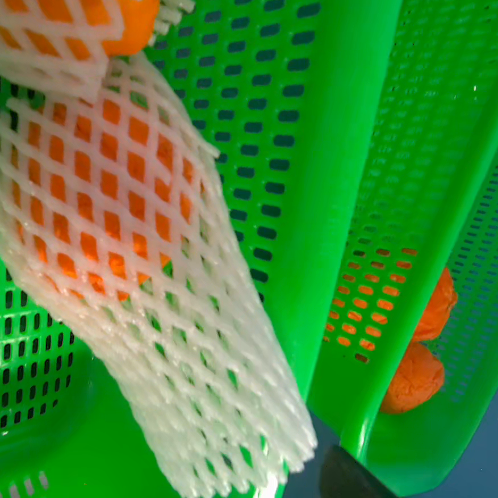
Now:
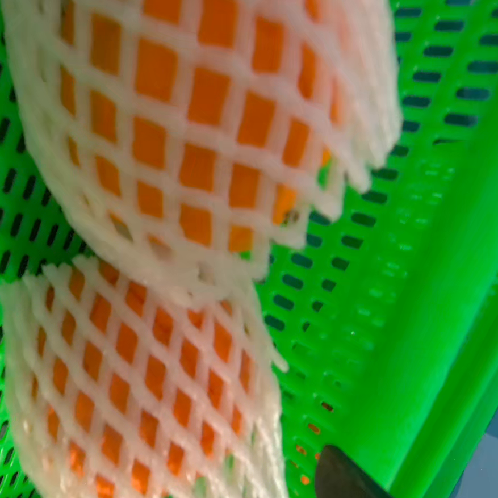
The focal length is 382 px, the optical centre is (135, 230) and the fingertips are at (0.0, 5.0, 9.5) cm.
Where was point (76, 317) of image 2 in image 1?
[39, 160]
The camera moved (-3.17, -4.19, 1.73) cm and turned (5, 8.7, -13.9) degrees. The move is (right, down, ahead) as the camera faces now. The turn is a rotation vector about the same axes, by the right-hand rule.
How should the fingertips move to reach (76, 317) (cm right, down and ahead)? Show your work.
Match in image 1: (39, 160)
Lens distortion: small
Without the rotation = (39, 160) rotated by (-5, -8.7, 13.9) degrees = (-6, 162)
Parallax in y = 162 - 317 = -155 px
Pixels from centre = 162 - 230 = -68 px
Depth = (focal length * move down - pixels from centre * move ahead) / parallax = (382 * (-4.19) - (-68) * 1.73) / (-155) = (-1600.58 - (-117.64)) / (-155) = -1482.94 / (-155) = 9.6 cm
Right of the camera ≈ -1.5 cm
Down from the camera ≈ 2.0 cm
Offset = (right, down, depth) - fingertips = (-1.5, 2.0, 9.6) - (0.0, 5.0, 9.5) = (-1.5, -3.0, 0.1) cm
Between the fingers? no
